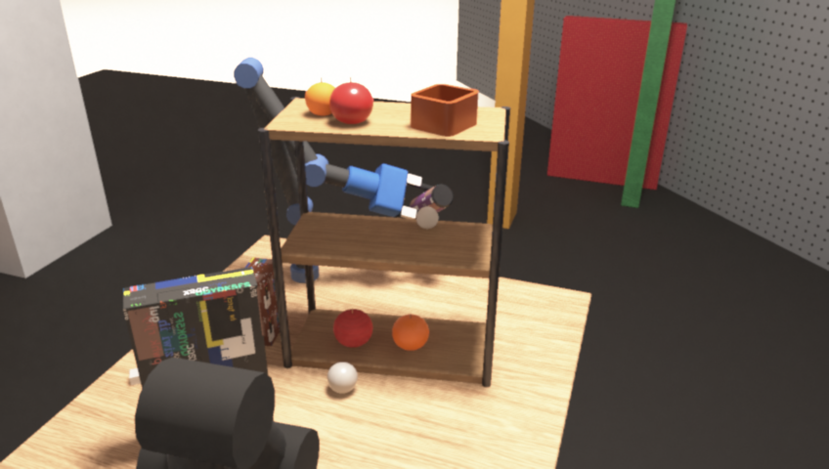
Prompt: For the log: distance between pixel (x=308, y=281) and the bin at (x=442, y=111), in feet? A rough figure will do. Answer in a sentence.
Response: That's roughly 2 feet.

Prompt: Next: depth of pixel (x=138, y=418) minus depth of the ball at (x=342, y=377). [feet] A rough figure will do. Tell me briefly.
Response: Approximately -2 feet.

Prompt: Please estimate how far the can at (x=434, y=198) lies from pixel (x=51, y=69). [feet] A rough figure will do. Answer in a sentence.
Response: My estimate is 8 feet.

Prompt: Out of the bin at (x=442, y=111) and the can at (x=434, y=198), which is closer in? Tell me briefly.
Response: The bin, I think.

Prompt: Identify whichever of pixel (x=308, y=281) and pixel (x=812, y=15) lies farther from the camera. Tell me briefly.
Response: pixel (x=812, y=15)

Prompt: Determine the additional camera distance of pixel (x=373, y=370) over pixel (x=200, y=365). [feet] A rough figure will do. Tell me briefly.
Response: Around 2 feet, I think.

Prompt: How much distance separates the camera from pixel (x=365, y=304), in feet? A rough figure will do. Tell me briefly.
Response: Roughly 5 feet from the viewpoint.

